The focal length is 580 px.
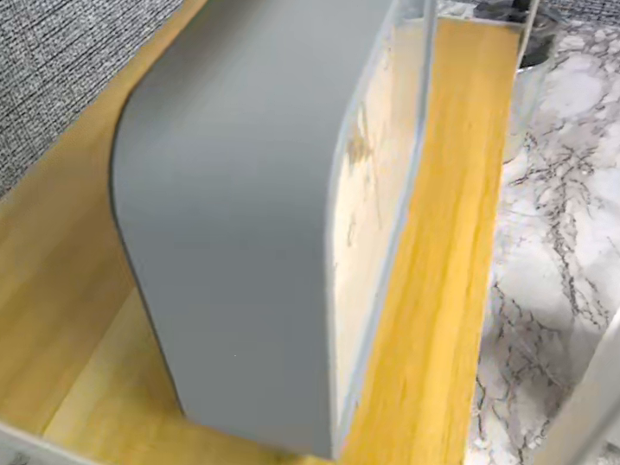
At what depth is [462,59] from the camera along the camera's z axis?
0.308 meters

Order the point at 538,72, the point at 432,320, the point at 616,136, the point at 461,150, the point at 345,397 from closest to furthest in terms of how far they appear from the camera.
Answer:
the point at 345,397
the point at 432,320
the point at 461,150
the point at 538,72
the point at 616,136

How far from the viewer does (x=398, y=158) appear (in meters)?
0.208

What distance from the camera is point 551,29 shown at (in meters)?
0.459

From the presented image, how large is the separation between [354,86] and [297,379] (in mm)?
59

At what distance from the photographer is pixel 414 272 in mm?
216

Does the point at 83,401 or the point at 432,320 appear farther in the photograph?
the point at 432,320

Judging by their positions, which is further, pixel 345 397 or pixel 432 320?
pixel 432 320

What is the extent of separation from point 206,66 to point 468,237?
14.5cm

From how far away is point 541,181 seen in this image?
0.510 metres

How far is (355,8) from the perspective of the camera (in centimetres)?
12.9

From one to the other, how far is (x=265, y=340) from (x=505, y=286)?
0.337m

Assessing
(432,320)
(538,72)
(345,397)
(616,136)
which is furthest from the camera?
(616,136)

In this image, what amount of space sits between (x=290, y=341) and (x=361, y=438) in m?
0.063

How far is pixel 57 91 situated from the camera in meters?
0.499

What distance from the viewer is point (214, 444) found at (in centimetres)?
15.9

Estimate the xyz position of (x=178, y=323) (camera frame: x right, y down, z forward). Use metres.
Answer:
(-0.029, 0.019, 0.122)

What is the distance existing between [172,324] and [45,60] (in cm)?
43.5

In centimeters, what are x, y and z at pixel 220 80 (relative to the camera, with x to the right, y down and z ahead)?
(-1.7, -2.6, 10.8)

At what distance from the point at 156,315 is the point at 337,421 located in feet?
0.162

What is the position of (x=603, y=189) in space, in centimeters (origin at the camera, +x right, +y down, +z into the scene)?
(22.8, -3.0, 50.8)

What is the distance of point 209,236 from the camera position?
4.05 inches
